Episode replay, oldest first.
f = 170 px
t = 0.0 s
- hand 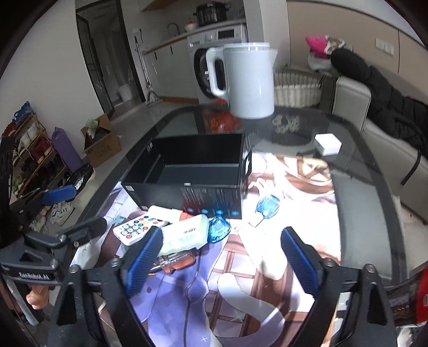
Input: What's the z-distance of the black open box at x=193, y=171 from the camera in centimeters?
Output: ~30.9 centimetres.
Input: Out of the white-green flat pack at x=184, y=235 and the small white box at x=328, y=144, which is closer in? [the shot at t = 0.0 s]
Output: The white-green flat pack.
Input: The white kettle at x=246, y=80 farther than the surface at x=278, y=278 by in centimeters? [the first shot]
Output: ~19.9 centimetres.
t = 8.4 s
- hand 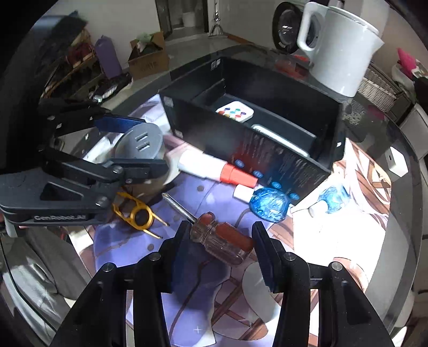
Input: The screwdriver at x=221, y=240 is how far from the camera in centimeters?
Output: ~10.7 centimetres.
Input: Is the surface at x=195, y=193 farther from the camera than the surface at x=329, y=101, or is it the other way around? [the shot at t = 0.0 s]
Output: The surface at x=329, y=101.
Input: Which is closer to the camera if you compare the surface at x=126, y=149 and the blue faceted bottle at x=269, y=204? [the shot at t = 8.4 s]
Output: The surface at x=126, y=149.
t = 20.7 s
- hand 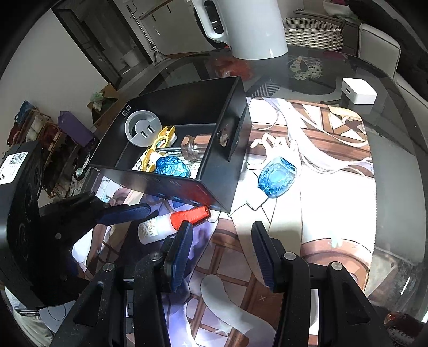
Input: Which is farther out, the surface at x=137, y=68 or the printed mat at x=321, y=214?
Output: The surface at x=137, y=68.
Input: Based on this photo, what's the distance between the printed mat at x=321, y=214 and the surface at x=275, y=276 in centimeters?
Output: ~9.4 centimetres.
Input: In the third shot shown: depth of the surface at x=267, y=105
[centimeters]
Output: ~20.6 centimetres.
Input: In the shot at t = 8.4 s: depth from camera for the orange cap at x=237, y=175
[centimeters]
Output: ~16.0 centimetres.
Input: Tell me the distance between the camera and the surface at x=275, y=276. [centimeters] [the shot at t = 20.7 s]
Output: ~6.7 centimetres.
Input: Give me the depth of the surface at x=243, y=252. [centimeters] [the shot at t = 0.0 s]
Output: ~19.9 centimetres.
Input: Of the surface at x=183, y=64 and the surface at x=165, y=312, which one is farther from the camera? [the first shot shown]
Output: The surface at x=183, y=64.
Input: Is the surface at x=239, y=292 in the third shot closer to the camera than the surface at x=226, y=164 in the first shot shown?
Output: Yes.
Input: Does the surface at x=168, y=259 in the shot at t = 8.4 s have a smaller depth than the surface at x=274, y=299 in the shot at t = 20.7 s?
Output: Yes.
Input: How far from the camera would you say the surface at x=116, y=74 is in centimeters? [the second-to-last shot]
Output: ~98.4 centimetres.
